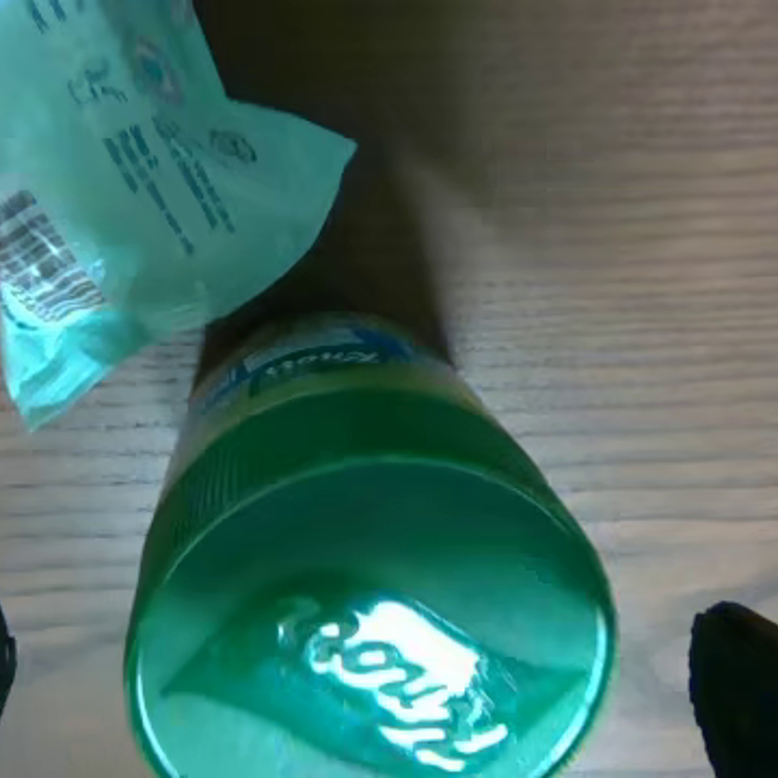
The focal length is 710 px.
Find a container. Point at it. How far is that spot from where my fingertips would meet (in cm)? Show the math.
Where the fingertips would meet: at (341, 638), depth ≈ 9.5 cm
Container: at (374, 629), depth ≈ 8.9 cm
Ahead = object depth − fingertip depth = 8.9 − 9.5 = -0.6 cm
Right of the fingertips ≈ 0.4 cm
Down from the fingertips ≈ -0.3 cm
Total distance = √(ahead² + right² + down²) = √((-0.6)² + 0.4² + (-0.3)²) = 0.8 cm
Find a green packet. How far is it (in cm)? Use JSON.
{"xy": [158, 186], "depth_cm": 10.8}
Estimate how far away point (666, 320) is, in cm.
17.0
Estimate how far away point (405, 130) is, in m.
0.15
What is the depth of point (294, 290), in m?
0.16
